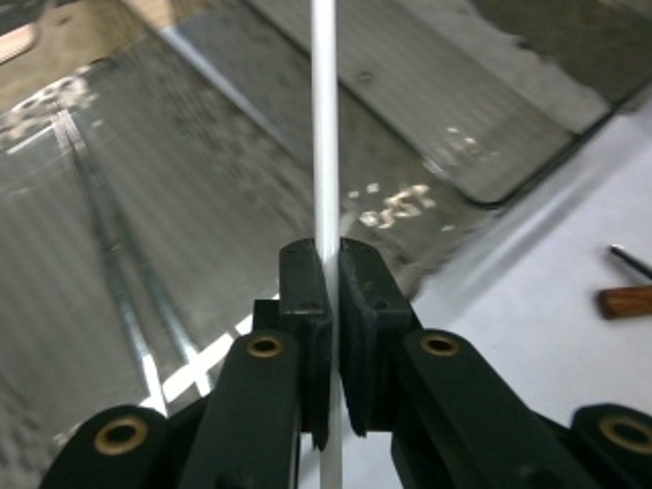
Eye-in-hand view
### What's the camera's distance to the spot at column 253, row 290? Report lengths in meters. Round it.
Estimated at 0.23 m.

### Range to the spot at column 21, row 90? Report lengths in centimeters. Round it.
Depth: 27 cm.

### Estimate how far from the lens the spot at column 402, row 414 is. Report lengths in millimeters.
Looks like 76 mm.

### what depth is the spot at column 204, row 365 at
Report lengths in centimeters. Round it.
It's about 21 cm away.

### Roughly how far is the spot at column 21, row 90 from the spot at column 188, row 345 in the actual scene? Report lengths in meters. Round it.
approx 0.20 m

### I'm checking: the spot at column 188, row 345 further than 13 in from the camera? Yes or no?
no

